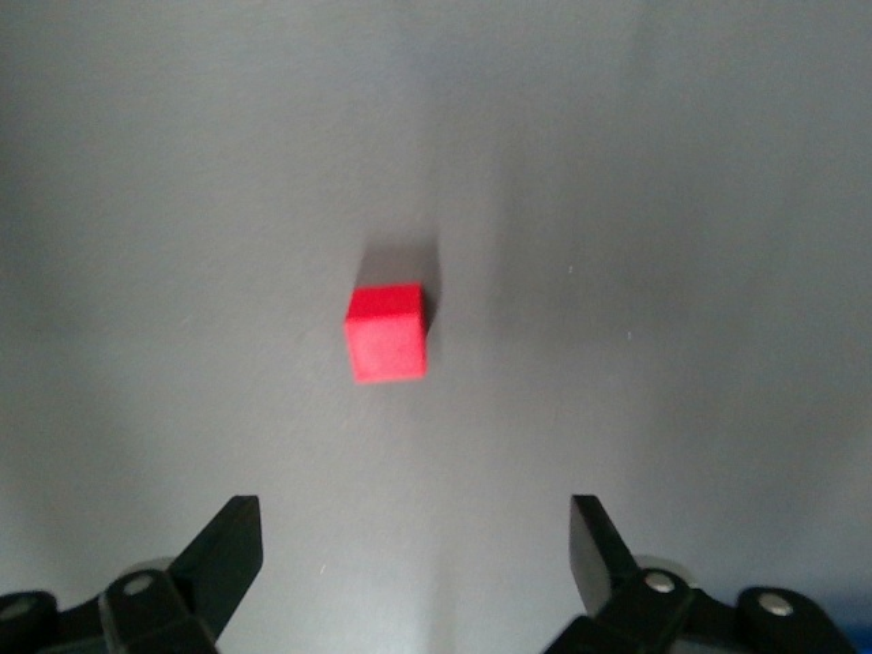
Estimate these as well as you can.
The physical width of the red cube comes out to 3.6 cm.
Looking through the camera, the red cube is about 24.6 cm away.
